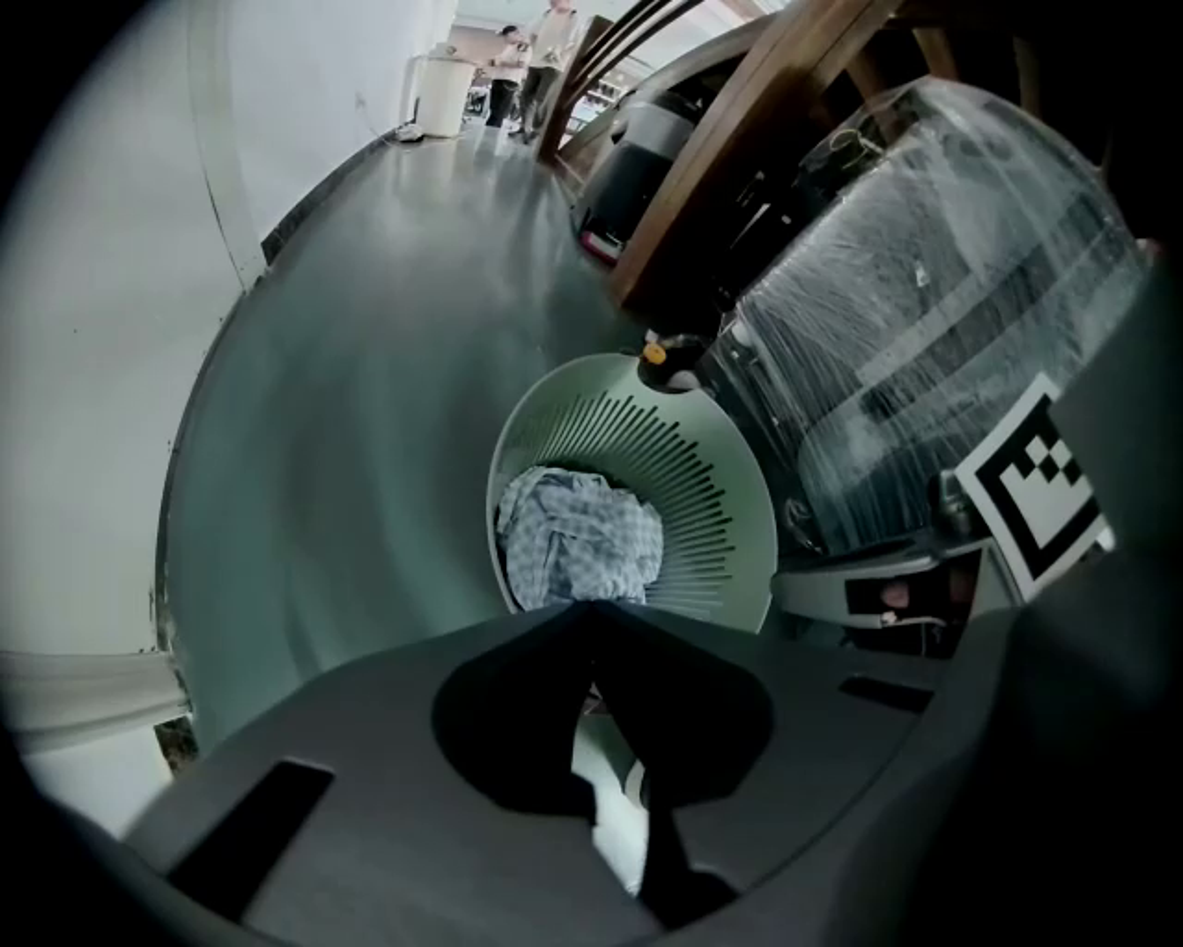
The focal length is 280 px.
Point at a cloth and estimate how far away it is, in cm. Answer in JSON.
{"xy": [579, 537], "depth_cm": 37.4}
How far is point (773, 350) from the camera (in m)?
0.459
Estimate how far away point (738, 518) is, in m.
0.348
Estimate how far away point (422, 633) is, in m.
0.362
